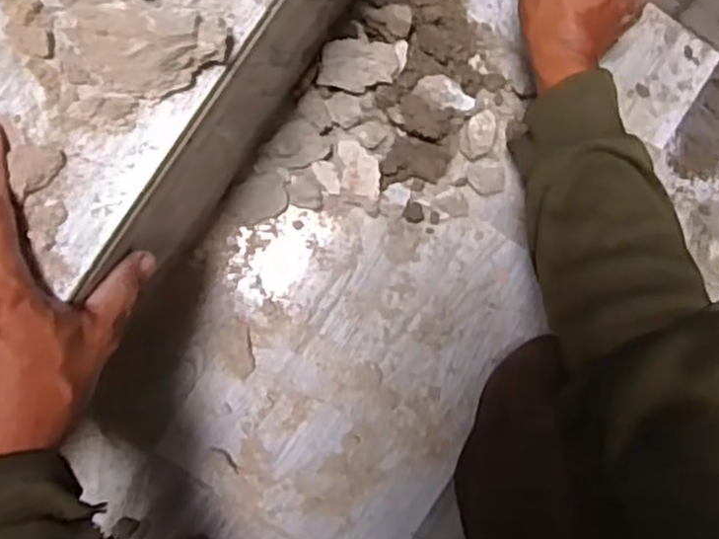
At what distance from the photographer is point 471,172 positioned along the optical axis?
56.1 centimetres

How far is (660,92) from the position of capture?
1.873ft

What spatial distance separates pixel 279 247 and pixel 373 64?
14.9cm

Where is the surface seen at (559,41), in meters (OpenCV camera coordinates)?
(0.126, -0.143, 0.464)

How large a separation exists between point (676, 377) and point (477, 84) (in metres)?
0.286

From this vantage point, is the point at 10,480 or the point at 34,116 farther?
the point at 34,116

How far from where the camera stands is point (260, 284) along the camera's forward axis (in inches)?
22.38

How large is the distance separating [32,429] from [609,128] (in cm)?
35.1

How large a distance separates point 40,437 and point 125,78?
0.170 meters

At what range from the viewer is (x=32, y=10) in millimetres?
377

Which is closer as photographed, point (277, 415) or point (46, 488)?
point (46, 488)

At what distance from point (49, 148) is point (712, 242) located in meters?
0.634

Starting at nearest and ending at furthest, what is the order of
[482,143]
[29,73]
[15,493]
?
[15,493] → [29,73] → [482,143]

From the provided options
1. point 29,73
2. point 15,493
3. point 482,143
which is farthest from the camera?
point 482,143

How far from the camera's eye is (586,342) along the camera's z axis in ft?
1.343

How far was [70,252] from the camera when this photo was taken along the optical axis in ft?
1.254

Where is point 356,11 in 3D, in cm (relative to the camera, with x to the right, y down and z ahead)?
(-0.1, -18.5, 54.4)

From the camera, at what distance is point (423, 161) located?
55.4 centimetres

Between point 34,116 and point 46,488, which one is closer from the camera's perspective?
point 46,488

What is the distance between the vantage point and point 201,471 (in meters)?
0.567

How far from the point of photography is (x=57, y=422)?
1.180 feet

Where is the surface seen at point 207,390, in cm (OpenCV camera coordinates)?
(-11.0, 8.9, 56.8)

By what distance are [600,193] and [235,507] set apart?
0.347 meters
